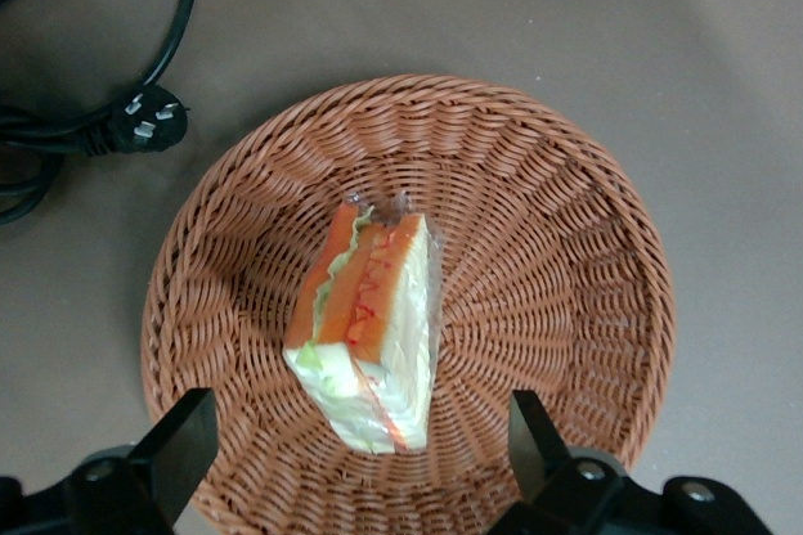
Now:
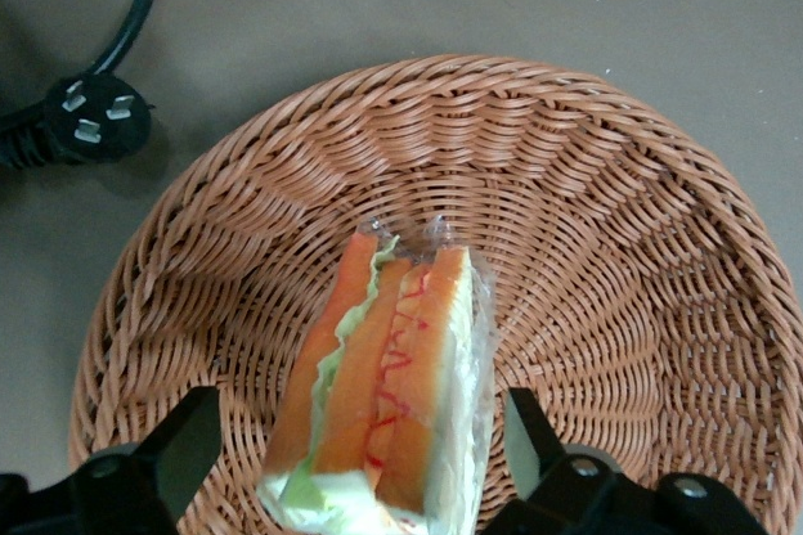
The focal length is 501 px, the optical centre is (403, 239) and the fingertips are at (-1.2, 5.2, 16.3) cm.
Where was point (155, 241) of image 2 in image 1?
[199, 208]
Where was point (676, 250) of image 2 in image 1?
[582, 217]
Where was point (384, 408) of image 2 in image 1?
[359, 313]
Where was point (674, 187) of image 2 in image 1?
[577, 170]
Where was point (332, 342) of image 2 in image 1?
[326, 276]
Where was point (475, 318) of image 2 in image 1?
[425, 262]
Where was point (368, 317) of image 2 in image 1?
[350, 260]
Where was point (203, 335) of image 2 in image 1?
[229, 280]
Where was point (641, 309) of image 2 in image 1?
[560, 262]
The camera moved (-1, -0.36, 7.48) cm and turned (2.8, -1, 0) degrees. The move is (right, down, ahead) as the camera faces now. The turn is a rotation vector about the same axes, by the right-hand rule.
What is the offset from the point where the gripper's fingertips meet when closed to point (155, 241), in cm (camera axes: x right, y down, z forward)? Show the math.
In image 1: (199, 208)
Lens distortion: small
Corrected for the turn = (199, 208) rotated by (-2.8, 1, 0) degrees = (209, 233)
Parallax in x = 209 - 155 = 54 px
Pixels from centre = 209 - 403 = -194 px
Depth = (focal length * move right - pixels from centre * move ahead) / parallax = (501 * (-1) - (-194) * 7.48) / 54 = (-501 - (-1451.12)) / 54 = 950.12 / 54 = 17.6 cm
Right of the camera = (x - centre x) * depth / focal length = (155 - 403) * 17.6 / 501 = -8.7 cm
Down from the camera = (y - centre y) * depth / focal length = (241 - 239) * 17.6 / 501 = 0.1 cm
Offset = (right, down, depth) - fingertips = (-8.7, 0.1, 17.6) - (-1.2, 5.2, 16.3) = (-7.5, -5.1, 1.3) cm
If I closed now, would that point be between the fingertips? no
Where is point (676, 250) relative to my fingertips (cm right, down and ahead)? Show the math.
In image 1: (582, 217)
Lens distortion: small
Corrected for the turn = (582, 217) rotated by (-2.8, 1, 0) degrees = (592, 241)
Parallax in x = 592 - 676 = -84 px
Pixels from centre = 592 - 403 = 189 px
Depth = (focal length * move right - pixels from centre * move ahead) / parallax = (501 * (-1) - 189 * 7.48) / (-84) = (-501 - 1413.72) / (-84) = -1914.72 / (-84) = 22.8 cm
Right of the camera = (x - centre x) * depth / focal length = (676 - 403) * 22.8 / 501 = 12.4 cm
Down from the camera = (y - centre y) * depth / focal length = (250 - 239) * 22.8 / 501 = 0.5 cm
Offset = (right, down, depth) - fingertips = (12.4, 0.5, 22.8) - (-1.2, 5.2, 16.3) = (13.6, -4.7, 6.5) cm
If I closed now, would that point be between the fingertips? no
